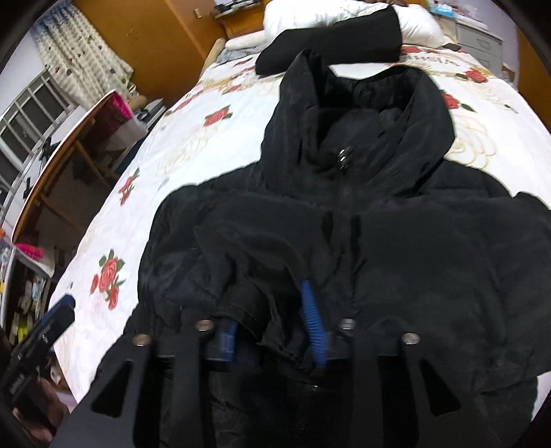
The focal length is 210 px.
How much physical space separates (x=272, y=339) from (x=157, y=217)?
0.691ft

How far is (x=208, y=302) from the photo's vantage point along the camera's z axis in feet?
0.516

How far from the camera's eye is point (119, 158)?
3.184ft

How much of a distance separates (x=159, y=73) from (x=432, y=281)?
1749mm

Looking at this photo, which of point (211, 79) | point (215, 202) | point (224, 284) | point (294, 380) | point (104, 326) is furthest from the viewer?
point (211, 79)

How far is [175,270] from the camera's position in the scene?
0.194m

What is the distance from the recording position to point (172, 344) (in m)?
0.062

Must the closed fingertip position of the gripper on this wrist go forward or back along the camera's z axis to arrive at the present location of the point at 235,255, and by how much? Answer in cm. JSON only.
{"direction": "forward", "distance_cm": 4.2}

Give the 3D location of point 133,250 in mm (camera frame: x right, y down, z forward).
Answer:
(-274, 37, 345)

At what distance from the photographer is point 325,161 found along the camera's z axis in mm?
218

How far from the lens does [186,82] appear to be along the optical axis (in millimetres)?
1099

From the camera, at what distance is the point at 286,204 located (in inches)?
7.68

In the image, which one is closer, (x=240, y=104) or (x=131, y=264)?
(x=131, y=264)

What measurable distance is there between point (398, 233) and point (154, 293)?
0.238 meters

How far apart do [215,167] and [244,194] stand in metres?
0.202

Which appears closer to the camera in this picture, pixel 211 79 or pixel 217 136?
pixel 217 136

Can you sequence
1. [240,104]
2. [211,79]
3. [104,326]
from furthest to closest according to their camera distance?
[211,79]
[240,104]
[104,326]

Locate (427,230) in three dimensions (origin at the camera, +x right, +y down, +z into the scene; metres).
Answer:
(0.123, -0.001, 0.139)

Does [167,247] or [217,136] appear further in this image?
[217,136]

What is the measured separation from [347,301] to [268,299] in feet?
0.175

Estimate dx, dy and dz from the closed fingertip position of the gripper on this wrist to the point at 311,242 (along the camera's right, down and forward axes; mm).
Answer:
(29, -27, 41)

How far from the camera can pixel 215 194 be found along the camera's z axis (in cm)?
21.5

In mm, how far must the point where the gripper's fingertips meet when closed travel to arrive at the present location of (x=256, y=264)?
40

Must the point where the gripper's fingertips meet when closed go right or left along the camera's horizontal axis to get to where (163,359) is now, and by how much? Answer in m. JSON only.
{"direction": "left", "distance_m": 0.041}

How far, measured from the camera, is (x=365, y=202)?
186 millimetres

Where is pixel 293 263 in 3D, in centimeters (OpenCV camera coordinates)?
(1.5, 2.5, 16.1)

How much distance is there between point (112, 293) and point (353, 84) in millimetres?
583
